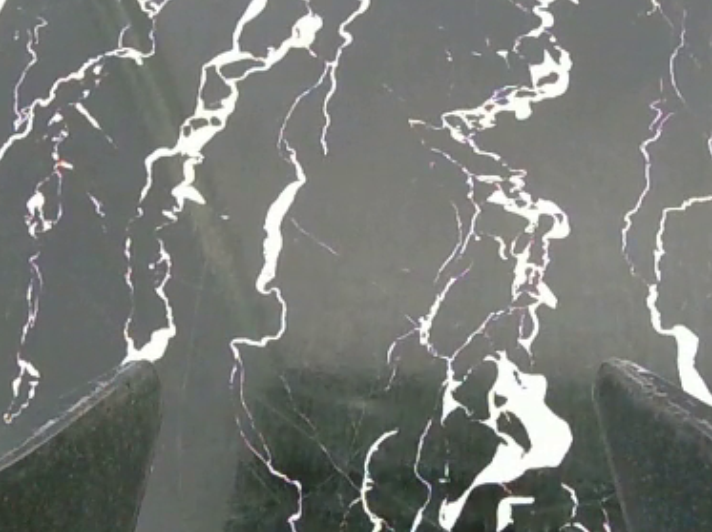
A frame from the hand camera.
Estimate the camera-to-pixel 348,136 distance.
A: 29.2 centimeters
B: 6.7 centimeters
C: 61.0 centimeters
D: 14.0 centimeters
A

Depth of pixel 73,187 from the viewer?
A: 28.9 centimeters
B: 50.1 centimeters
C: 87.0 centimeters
A

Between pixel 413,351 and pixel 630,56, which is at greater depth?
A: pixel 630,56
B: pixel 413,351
A

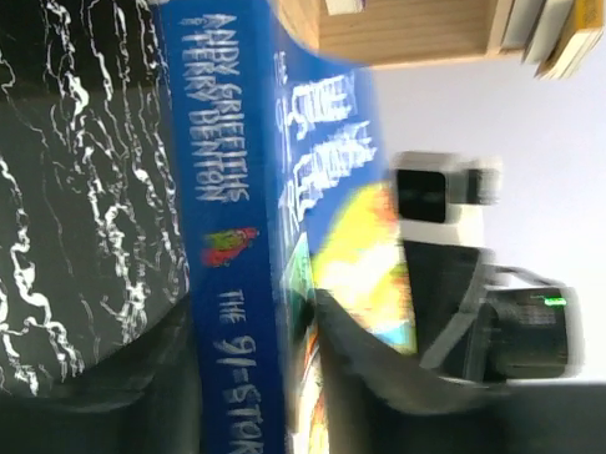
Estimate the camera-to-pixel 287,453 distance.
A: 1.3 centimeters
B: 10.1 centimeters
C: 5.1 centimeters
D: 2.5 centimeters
B

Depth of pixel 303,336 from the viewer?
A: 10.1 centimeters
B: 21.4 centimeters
A

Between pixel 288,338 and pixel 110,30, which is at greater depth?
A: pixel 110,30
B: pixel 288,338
A

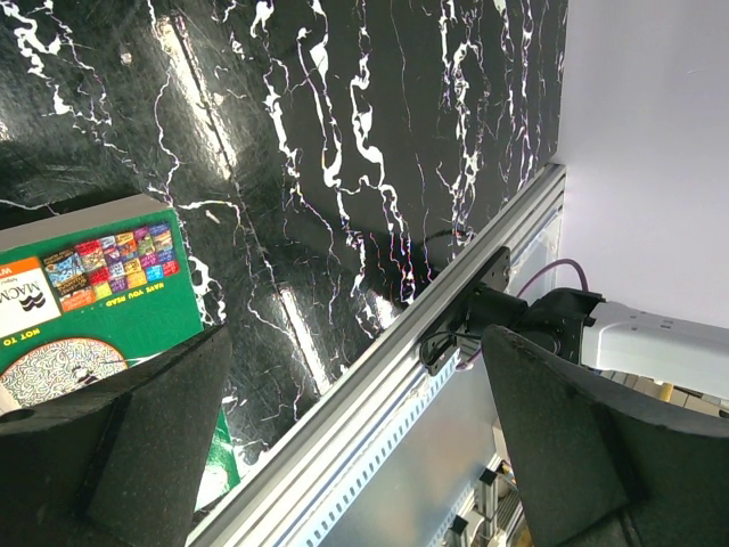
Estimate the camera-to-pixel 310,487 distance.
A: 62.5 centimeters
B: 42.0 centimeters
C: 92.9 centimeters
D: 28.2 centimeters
B

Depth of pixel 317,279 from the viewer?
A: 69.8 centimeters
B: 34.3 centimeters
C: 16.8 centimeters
B

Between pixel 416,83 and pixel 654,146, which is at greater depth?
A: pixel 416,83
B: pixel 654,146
B

